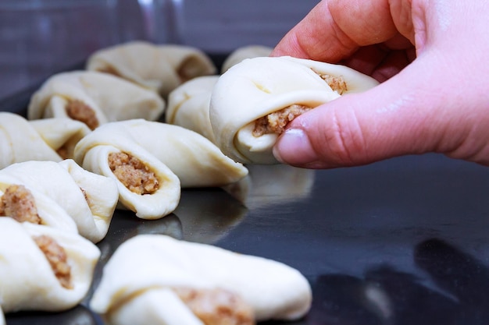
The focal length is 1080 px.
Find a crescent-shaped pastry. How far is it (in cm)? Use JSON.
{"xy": [169, 150], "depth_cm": 42.0}
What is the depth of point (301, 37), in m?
0.417
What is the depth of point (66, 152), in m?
0.449
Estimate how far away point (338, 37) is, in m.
0.407
